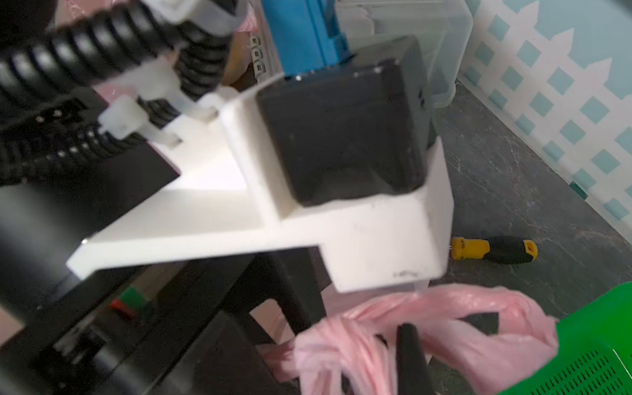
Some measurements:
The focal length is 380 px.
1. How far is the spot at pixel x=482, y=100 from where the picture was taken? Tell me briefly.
Roughly 621 mm from the viewpoint.
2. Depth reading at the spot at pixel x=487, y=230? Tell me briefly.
Roughly 476 mm.
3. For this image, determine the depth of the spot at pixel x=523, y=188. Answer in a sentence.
It's 507 mm away.
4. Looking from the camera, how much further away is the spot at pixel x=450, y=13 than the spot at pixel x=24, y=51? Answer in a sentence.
My estimate is 267 mm.
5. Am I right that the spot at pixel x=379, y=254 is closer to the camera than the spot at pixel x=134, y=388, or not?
yes
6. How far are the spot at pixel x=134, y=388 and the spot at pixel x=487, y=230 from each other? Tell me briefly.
454 mm or so.
